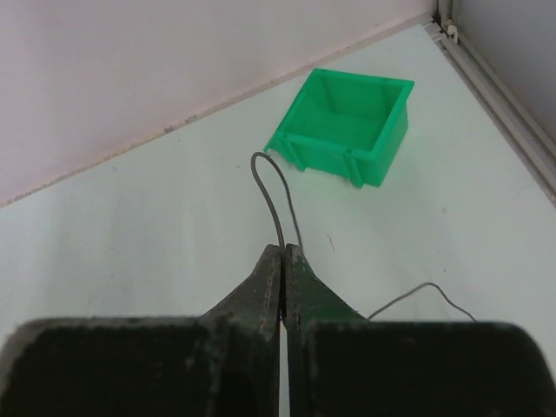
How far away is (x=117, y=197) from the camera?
2.130 feet

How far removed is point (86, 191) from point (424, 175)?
57.8 cm

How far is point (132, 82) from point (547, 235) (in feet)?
2.034

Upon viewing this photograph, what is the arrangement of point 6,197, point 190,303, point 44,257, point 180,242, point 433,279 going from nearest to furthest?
1. point 433,279
2. point 190,303
3. point 180,242
4. point 44,257
5. point 6,197

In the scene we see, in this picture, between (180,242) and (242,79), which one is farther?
(242,79)

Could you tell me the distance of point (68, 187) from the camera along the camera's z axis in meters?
0.714

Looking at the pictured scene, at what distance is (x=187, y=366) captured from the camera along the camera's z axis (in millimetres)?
32

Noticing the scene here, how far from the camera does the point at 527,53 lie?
0.452m

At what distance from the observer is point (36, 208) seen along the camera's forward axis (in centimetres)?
71.7

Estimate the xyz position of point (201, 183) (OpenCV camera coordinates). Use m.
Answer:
(-0.121, -0.039, 0.595)

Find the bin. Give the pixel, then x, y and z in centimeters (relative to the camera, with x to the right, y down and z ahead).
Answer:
(345, 130), at (9.7, -11.2, 53.8)

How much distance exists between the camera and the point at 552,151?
0.434m

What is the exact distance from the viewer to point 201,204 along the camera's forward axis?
1.885ft

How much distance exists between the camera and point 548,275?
36.8 centimetres

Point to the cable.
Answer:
(265, 193)

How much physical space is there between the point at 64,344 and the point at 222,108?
26.49 inches

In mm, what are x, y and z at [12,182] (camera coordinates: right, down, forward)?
(-523, -50, 740)

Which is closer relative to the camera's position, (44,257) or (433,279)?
(433,279)

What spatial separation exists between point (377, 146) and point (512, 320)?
22.3 centimetres
